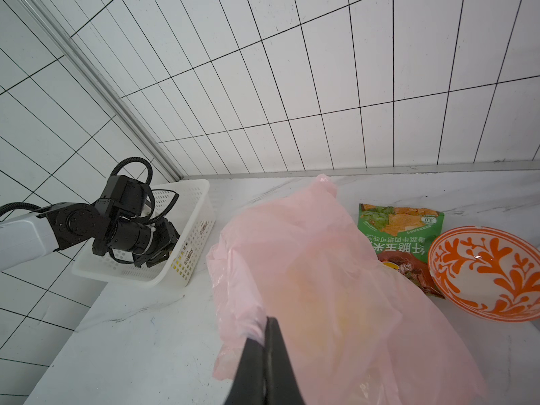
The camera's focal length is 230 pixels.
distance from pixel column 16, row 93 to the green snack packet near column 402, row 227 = 86.8 cm
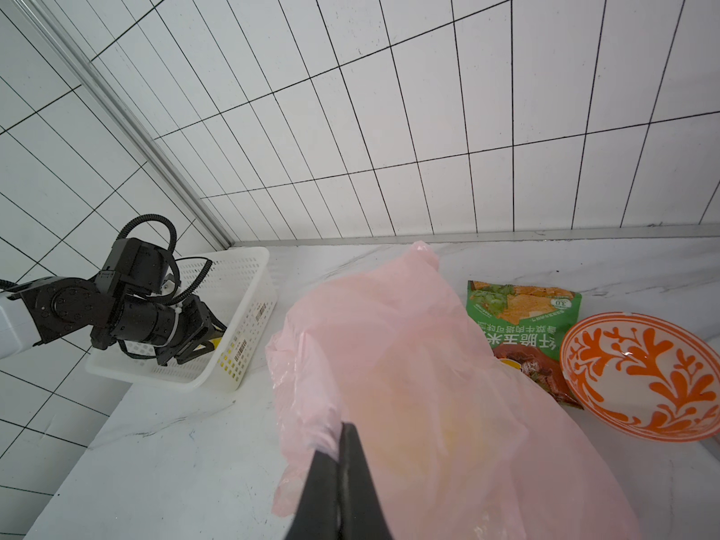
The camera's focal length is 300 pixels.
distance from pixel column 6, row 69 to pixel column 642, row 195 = 102.1 cm
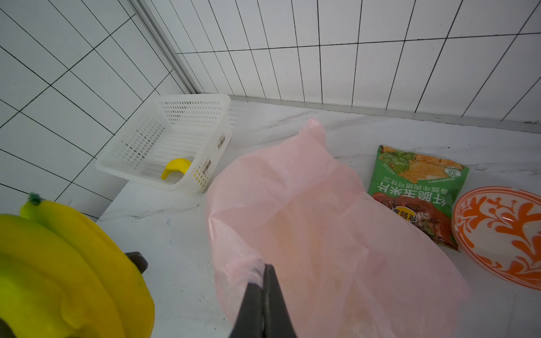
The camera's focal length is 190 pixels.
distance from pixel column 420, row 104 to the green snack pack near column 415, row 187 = 21.2 cm
